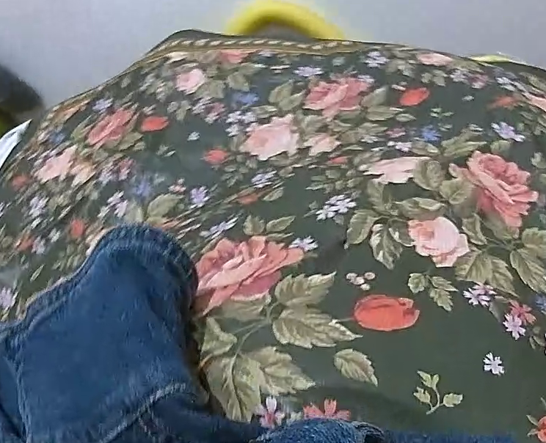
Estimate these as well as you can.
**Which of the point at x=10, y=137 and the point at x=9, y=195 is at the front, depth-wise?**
The nearer one is the point at x=9, y=195.

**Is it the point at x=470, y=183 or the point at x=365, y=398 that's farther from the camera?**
Probably the point at x=470, y=183.

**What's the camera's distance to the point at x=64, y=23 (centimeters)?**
It's about 126.0 centimetres away.

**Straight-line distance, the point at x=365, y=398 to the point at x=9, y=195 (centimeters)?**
I'd say 49.5 centimetres.

